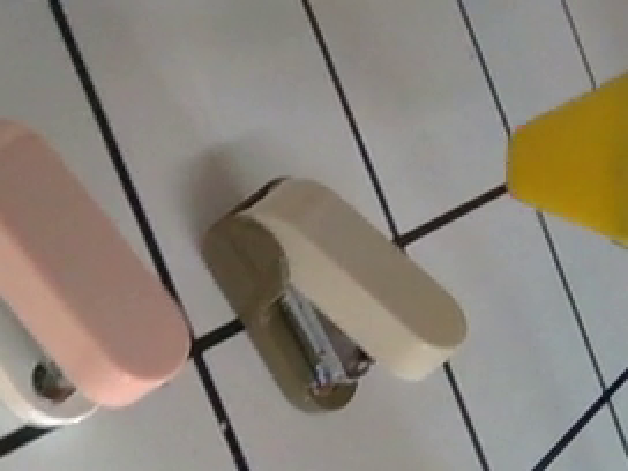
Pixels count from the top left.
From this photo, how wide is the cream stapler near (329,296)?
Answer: 4.7 centimeters
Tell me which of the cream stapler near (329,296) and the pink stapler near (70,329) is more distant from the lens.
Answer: The cream stapler
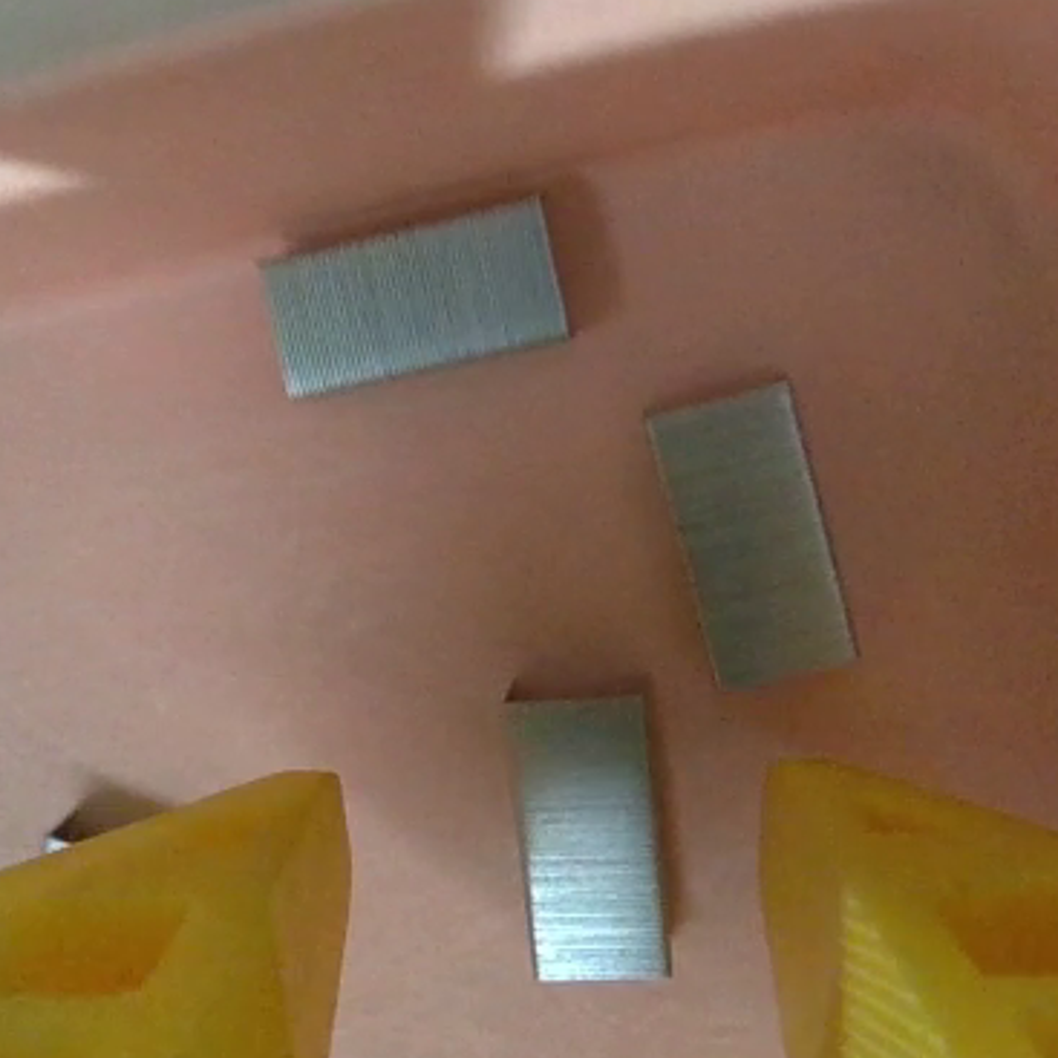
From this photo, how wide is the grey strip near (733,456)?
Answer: 1.2 centimeters
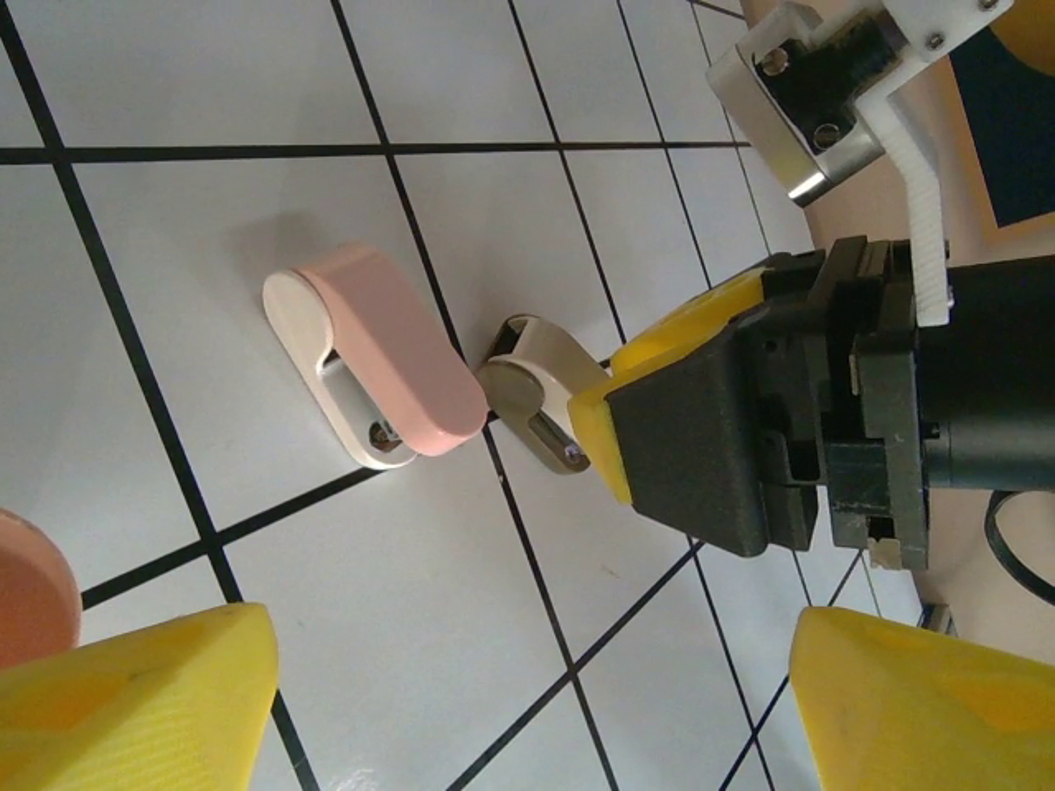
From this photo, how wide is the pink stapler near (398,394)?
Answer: 4.2 centimeters
